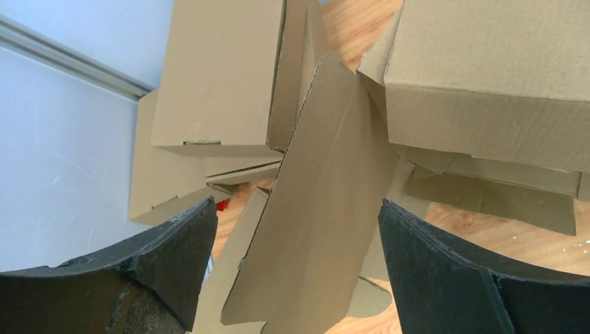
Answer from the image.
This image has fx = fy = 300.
Lateral shift needed to align the end effector with the cardboard located at (486,76)? My estimate is 10.5cm to the right.
Would moving the gripper 3cm in its pointing direction leave it still before the cardboard located at (486,76)? (Y/N) Y
How far forward along the gripper's pointing direction does the box located at (228,92) sit relative to the gripper's fingertips? 21.1cm ahead.
Check: the box located at (228,92) lies to the left of the end effector? (Y/N) Y
